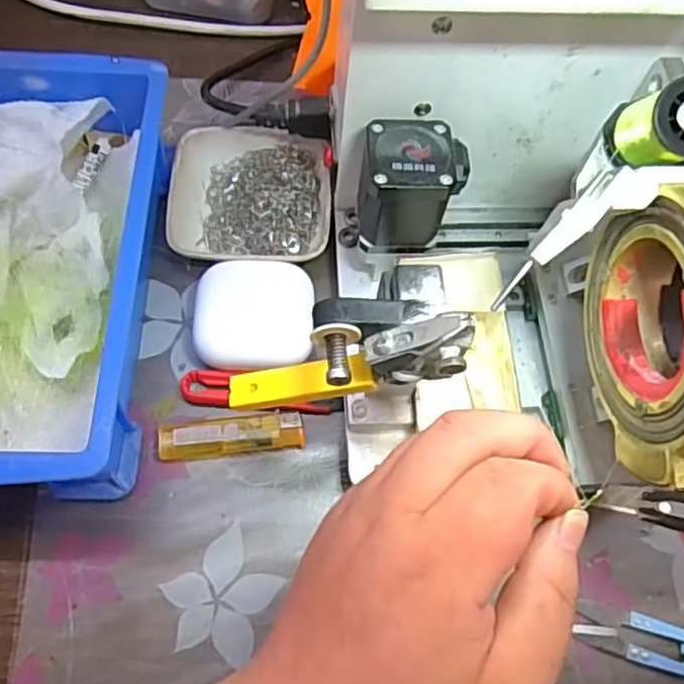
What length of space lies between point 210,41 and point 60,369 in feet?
0.907

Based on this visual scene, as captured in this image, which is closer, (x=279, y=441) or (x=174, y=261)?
(x=279, y=441)

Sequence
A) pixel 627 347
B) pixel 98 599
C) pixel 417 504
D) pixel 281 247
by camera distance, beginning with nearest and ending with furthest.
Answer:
1. pixel 417 504
2. pixel 627 347
3. pixel 98 599
4. pixel 281 247

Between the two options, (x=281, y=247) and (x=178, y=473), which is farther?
(x=281, y=247)

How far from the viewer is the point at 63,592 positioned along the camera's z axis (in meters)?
0.334

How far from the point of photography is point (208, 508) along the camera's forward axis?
13.93 inches

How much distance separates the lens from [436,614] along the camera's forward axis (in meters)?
0.176

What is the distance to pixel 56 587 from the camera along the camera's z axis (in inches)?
13.19

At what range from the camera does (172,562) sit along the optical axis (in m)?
0.343

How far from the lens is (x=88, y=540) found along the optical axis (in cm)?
34.4

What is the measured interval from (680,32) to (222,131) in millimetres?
262

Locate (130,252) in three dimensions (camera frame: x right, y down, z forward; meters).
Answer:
(-0.105, -0.045, 0.329)

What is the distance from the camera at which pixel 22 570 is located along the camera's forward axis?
0.339 metres

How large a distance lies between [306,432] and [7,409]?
0.157 metres

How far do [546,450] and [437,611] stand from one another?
62 mm

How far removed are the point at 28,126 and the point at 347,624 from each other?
1.110ft

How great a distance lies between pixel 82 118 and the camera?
380 mm

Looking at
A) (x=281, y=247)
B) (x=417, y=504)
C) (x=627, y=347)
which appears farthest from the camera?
(x=281, y=247)

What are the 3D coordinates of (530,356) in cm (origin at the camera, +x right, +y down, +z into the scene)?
(10.6, 0.8, 37.8)

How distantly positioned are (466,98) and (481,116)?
1.6cm

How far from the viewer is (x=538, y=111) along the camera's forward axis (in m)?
0.339

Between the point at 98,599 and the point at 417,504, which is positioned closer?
the point at 417,504

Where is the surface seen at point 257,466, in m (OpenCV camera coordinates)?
(-0.046, 0.067, 0.365)
